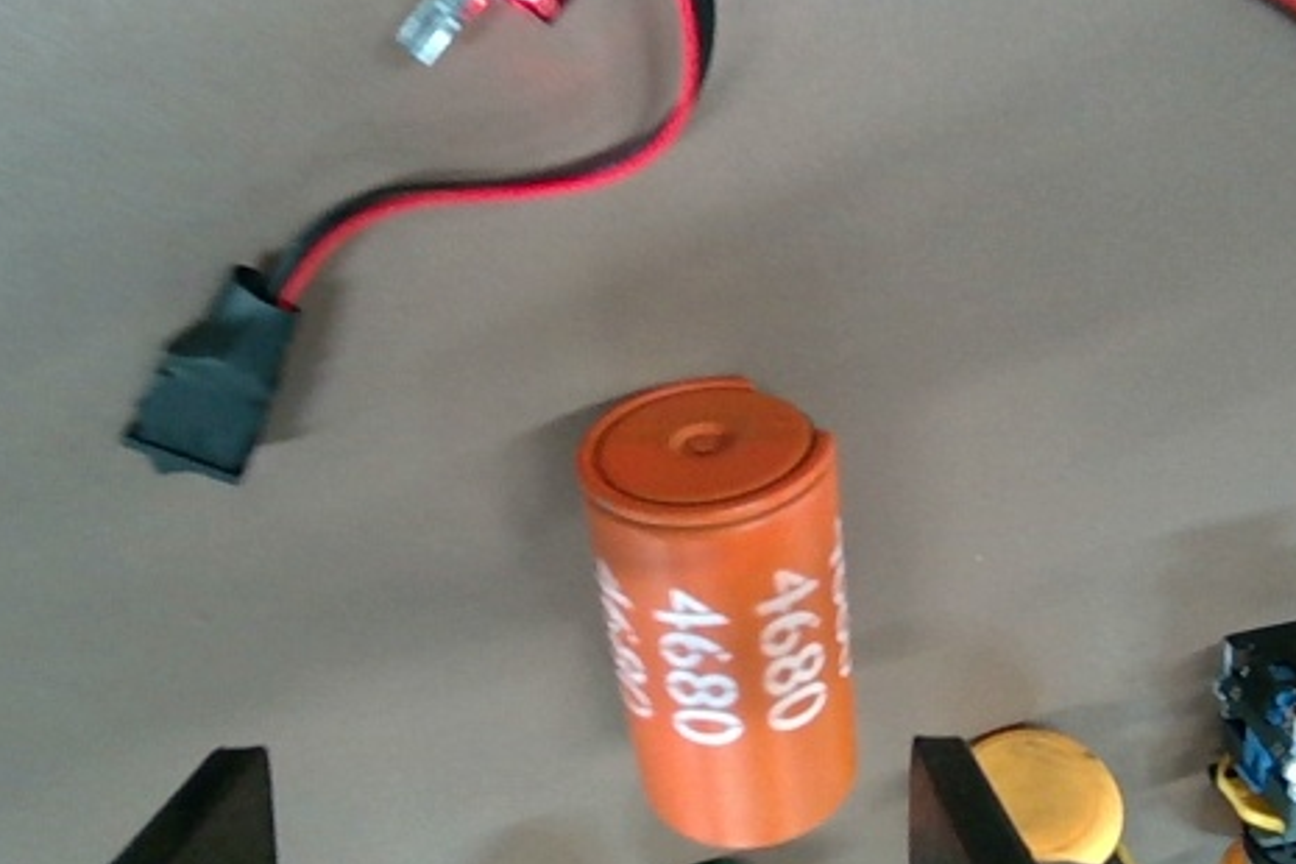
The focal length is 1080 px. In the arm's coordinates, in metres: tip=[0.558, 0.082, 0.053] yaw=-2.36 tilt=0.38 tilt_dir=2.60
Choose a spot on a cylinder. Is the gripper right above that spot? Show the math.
Cylinder: at (720, 611)
Where the gripper would land: (583, 530)
Offset right in the image ~ 0.022 m
Offset up in the image ~ 0.011 m (measured in the arm's xy plane; from this camera angle, the point appears below the landing spot)
Image right, in the arm's axes = (cos(yaw), sin(yaw)) = (cos(-2.36), sin(-2.36)) = (-0.710, -0.704)
Image up, in the arm's axes = (-sin(yaw), cos(yaw)) = (0.704, -0.710)
Move = offset right * image right + offset up * image up = 0.022 * (-0.710, -0.704) + 0.011 * (0.704, -0.710) = (-0.008, -0.023) m
New position = tip + move = (0.558, 0.082) + (-0.008, -0.023) = (0.550, 0.059) m
Distance to move = sqrt((-0.008)**2 + (-0.023)**2) = 0.024 m
Lined up (within 0.02 m)? 0.024 >= 0.02, so no
